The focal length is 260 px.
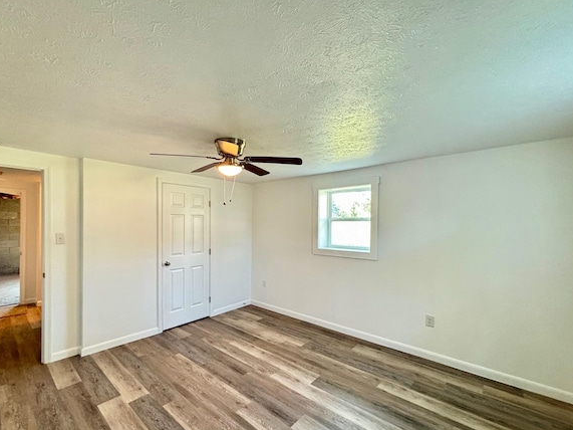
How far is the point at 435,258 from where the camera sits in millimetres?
2931

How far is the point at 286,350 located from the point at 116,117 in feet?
9.39

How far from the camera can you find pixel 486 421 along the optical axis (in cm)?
202

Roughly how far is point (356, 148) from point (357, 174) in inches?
39.2

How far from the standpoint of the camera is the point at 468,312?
2721 millimetres

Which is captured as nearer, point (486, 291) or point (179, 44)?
point (179, 44)

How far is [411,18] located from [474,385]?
304cm

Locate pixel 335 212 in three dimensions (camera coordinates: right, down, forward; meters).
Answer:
(0.71, -0.03, 3.90)

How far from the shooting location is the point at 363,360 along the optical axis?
2875mm

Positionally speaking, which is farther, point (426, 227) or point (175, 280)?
point (175, 280)

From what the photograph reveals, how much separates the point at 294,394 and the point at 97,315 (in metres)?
2.41

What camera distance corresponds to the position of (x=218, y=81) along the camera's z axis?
135 centimetres

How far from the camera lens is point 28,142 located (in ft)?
7.56

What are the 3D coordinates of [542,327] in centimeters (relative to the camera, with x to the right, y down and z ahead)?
(226, 100, 239)

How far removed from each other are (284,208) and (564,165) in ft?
10.2

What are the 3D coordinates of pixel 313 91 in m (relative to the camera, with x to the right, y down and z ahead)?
(0.14, -0.68, 1.48)

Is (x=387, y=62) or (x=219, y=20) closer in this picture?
(x=219, y=20)

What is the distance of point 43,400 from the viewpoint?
2032 mm

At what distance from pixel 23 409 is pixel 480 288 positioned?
415 centimetres

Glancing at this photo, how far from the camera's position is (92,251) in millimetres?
2902

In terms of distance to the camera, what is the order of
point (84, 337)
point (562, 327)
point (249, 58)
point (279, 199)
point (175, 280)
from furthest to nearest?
1. point (279, 199)
2. point (175, 280)
3. point (84, 337)
4. point (562, 327)
5. point (249, 58)

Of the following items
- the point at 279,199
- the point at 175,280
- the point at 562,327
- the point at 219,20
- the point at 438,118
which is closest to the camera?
the point at 219,20

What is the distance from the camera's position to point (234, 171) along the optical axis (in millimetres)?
2213
